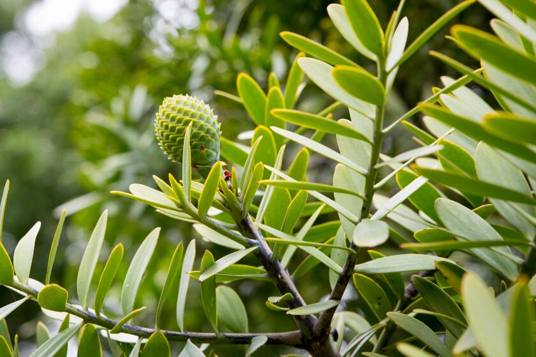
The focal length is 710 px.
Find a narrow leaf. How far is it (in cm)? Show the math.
Position in the image: (90, 260)
Edge pixels: (81, 306), (106, 210)
Span in the image = sqrt((106 - 81)**2 + (306 - 210)**2) = 99 px
Physical span ~ 4.0 cm
Depth = focal length * physical span / span in the image = 710 * 4.0 / 99 = 28.7 cm
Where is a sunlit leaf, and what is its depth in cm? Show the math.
Position in the image: (138, 271)
Edge pixels: (122, 312), (155, 228)
Span in the image = sqrt((155 - 122)**2 + (312 - 228)**2) = 90 px
Physical span ~ 3.8 cm
Depth = focal length * physical span / span in the image = 710 * 3.8 / 90 = 30.0 cm
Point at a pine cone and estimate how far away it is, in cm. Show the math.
Position in the image: (199, 134)
Edge pixels: (166, 97), (212, 165)
Span in the image = sqrt((212 - 166)**2 + (165 - 97)**2) = 82 px
Physical span ~ 3.4 cm
Depth = focal length * physical span / span in the image = 710 * 3.4 / 82 = 29.4 cm
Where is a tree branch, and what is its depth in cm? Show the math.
Position in the image: (172, 334)
Edge pixels: (9, 285), (302, 347)
Span in the image = sqrt((302 - 9)**2 + (347 - 285)**2) = 299 px
Physical span ~ 12.1 cm
Depth = focal length * physical span / span in the image = 710 * 12.1 / 299 = 28.7 cm
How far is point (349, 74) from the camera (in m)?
0.221
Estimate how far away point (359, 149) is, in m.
0.272
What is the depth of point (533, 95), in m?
0.229
